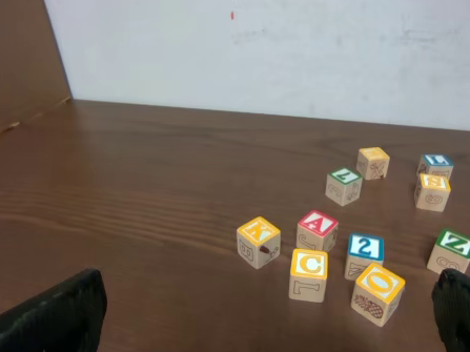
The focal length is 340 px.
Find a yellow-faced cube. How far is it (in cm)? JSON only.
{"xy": [258, 234], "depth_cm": 31.0}
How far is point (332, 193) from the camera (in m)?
0.401
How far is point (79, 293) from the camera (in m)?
0.083
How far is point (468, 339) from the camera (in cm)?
8.1
